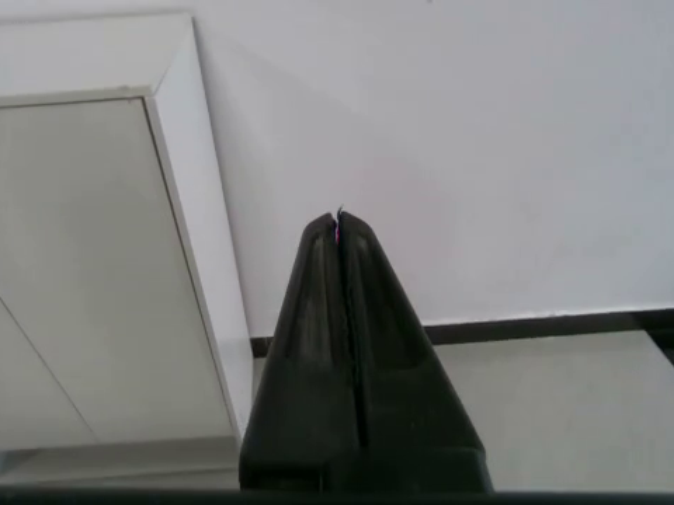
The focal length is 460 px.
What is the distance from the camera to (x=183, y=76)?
551mm

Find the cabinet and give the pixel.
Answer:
(54, 253)

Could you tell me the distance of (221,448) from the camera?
889 mm

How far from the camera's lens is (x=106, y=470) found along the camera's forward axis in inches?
34.12

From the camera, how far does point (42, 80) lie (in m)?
0.422

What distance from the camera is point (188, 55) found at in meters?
0.580

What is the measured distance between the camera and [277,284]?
0.995m

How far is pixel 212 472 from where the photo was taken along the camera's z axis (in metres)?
0.858
